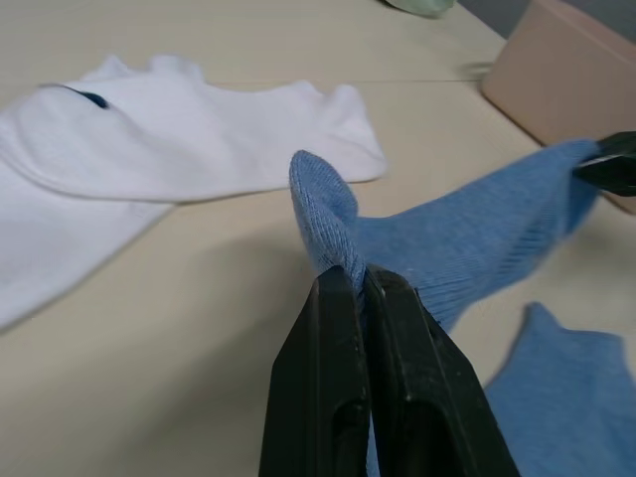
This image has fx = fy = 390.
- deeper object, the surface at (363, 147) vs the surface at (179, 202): The surface at (363, 147).
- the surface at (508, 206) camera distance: 18.5 cm.
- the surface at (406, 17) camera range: 54.6 cm.
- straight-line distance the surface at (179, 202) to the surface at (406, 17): 49.8 cm.
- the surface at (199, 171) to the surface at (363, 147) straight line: 12.3 cm.
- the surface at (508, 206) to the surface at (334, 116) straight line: 14.7 cm.
